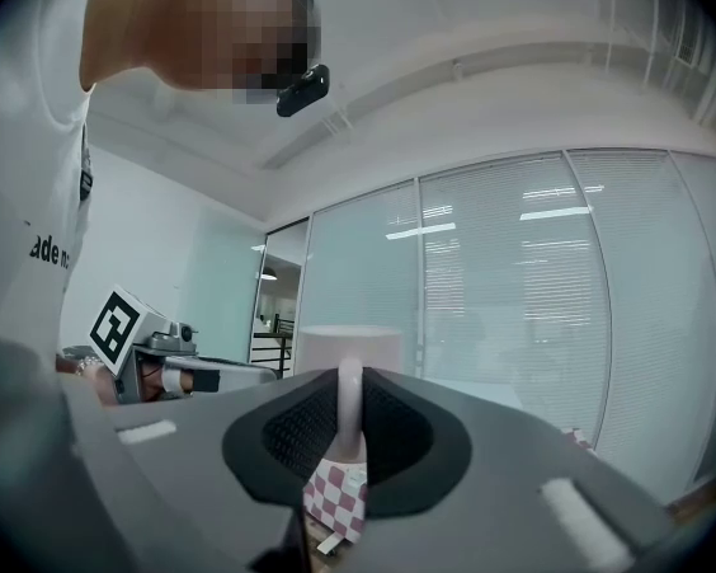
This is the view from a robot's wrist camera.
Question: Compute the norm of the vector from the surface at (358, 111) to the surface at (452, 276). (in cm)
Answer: About 238.2 centimetres, straight-line.

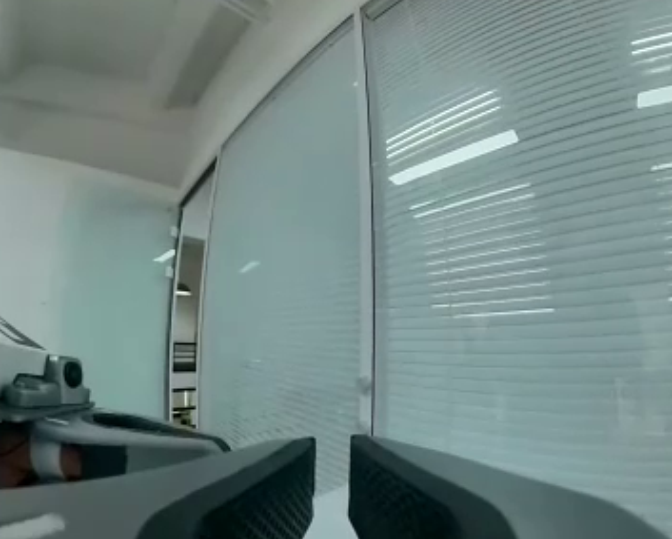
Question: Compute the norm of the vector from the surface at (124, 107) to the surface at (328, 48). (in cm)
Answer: About 267.0 centimetres, straight-line.

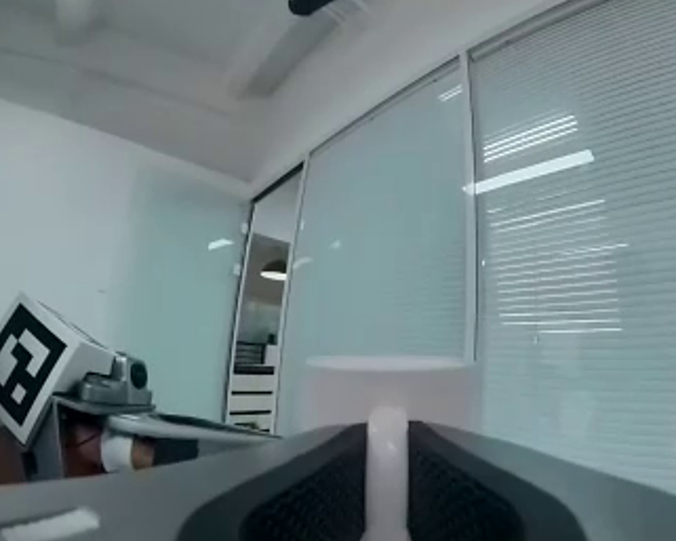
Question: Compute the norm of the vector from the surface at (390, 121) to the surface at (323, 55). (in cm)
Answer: About 147.9 centimetres, straight-line.

